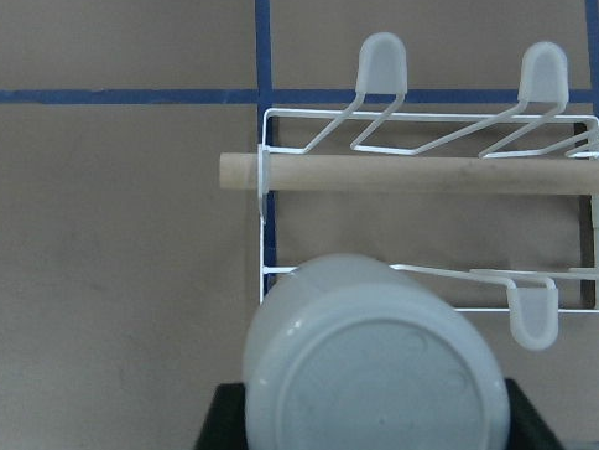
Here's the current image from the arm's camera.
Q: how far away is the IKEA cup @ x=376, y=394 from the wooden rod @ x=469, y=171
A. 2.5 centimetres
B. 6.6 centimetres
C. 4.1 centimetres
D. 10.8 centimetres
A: D
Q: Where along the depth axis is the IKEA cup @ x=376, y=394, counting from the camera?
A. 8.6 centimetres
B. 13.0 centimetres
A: B
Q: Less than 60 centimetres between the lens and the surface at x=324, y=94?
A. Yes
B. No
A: A
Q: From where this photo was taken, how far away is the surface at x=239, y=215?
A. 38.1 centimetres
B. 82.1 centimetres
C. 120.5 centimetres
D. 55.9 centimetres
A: A
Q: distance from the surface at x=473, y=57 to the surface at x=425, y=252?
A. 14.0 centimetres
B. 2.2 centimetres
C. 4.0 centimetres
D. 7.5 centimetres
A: A
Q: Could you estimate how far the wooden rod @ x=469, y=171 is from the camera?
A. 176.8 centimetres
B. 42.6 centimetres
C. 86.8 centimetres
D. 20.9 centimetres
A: D
